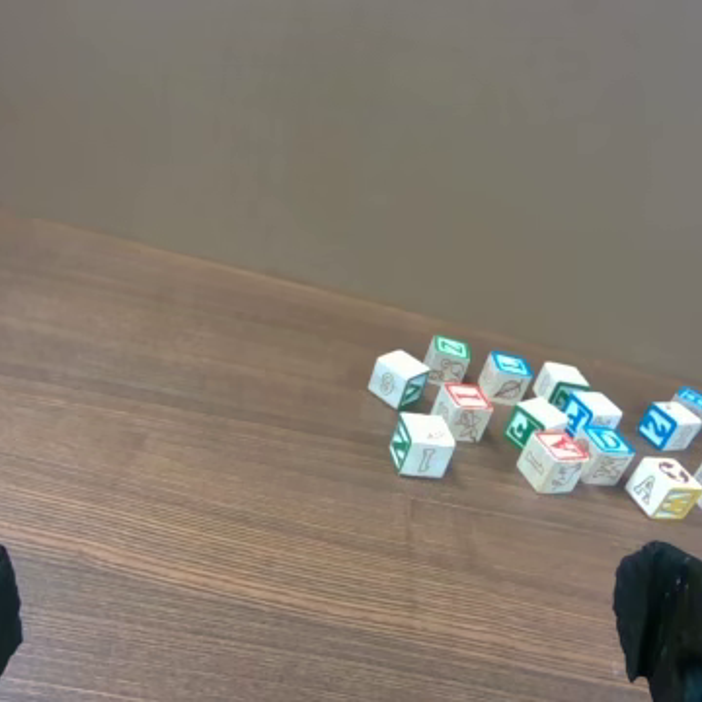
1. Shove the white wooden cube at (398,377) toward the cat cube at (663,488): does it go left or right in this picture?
right
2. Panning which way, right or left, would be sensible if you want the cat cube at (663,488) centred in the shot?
right
